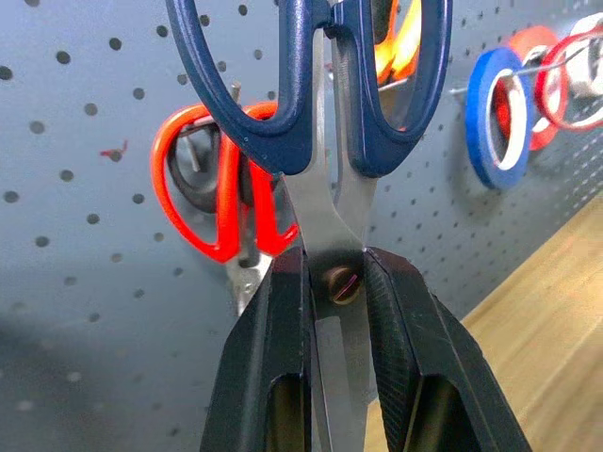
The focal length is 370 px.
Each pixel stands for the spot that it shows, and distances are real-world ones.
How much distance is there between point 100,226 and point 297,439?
0.178 m

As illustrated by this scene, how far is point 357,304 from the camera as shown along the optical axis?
0.100m

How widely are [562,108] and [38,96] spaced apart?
433 millimetres

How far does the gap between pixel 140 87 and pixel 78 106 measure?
0.032m

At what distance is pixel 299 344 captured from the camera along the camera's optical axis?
6.4 centimetres

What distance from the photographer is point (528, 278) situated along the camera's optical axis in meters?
0.393

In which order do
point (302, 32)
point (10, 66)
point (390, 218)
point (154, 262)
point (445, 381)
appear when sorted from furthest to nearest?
point (390, 218), point (154, 262), point (10, 66), point (302, 32), point (445, 381)

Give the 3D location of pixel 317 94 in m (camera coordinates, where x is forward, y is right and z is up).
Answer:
(0.087, 0.004, 0.032)

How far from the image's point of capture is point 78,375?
0.212 meters

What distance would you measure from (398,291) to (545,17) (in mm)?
400

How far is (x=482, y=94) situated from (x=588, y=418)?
0.833ft

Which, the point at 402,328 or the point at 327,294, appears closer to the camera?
the point at 402,328

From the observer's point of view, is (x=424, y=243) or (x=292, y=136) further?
(x=424, y=243)

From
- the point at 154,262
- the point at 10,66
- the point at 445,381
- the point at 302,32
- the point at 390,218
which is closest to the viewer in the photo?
the point at 445,381

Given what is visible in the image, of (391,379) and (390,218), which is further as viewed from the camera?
(390,218)

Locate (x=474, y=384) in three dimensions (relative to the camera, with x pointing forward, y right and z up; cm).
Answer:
(6.0, 2.9, -2.6)

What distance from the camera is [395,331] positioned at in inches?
2.77

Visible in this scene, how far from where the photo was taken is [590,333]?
324 millimetres

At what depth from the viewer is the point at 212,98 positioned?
0.072 m

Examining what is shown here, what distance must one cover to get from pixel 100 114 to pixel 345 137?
0.150m

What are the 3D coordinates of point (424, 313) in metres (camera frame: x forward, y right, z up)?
(0.071, 0.024, -0.016)

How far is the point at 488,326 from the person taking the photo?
36.0 cm

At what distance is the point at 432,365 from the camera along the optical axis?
0.202ft
